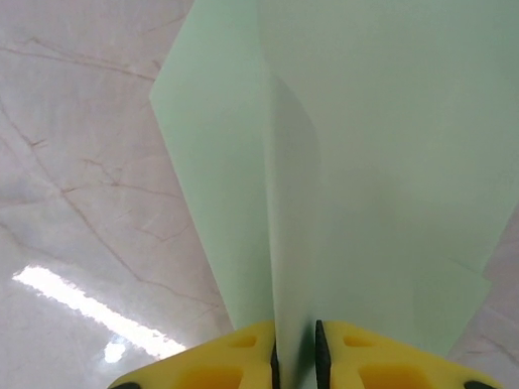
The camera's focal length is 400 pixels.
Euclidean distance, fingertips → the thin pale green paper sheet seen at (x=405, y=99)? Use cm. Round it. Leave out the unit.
6
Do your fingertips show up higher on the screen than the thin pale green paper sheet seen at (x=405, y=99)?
no
